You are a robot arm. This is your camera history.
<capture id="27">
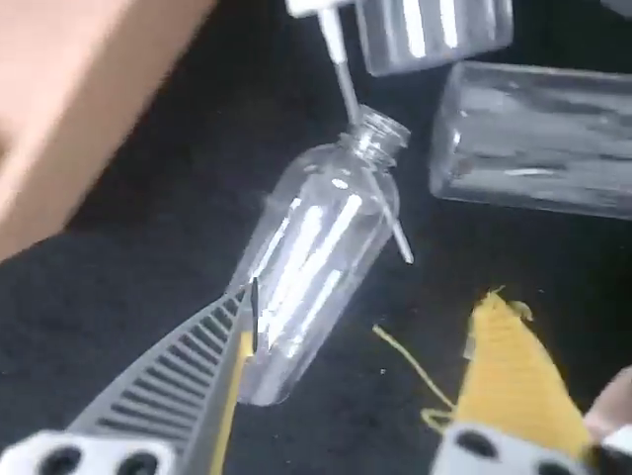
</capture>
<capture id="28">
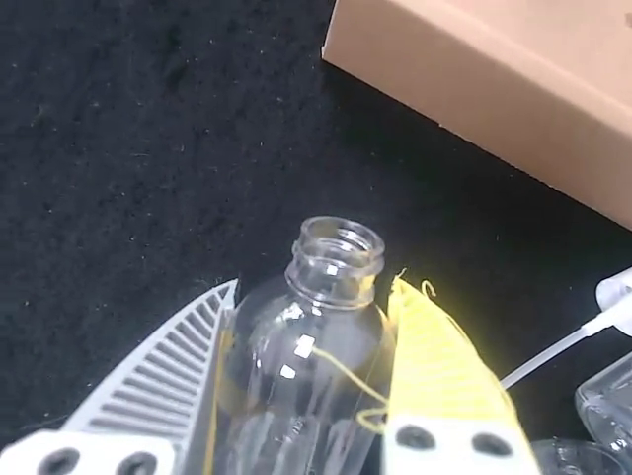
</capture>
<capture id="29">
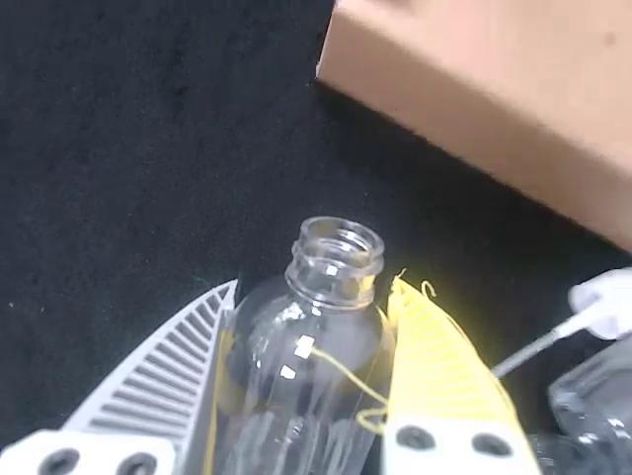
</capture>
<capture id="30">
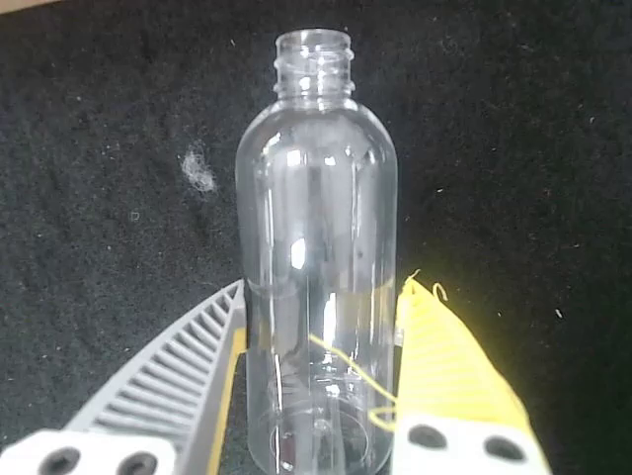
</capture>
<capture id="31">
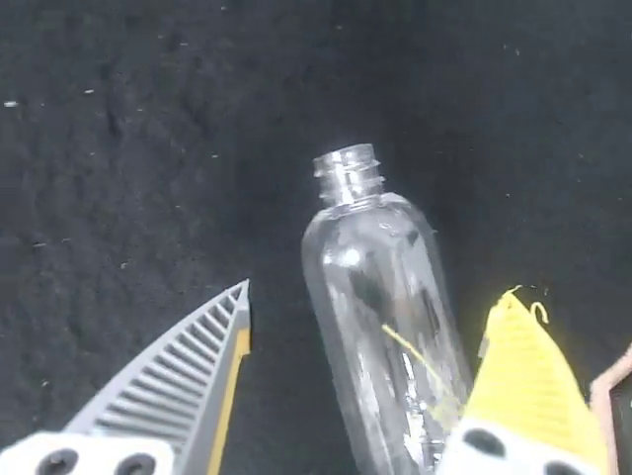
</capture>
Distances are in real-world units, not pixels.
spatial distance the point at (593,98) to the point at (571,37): 1.0 in
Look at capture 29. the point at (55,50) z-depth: 6.8 in
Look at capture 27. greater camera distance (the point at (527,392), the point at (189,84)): the point at (189,84)
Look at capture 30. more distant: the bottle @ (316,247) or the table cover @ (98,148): the table cover
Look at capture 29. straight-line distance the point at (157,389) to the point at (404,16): 4.5 in
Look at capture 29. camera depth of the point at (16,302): 6.6 in
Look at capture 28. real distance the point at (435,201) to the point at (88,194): 4.9 in
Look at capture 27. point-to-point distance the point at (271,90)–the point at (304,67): 0.6 in
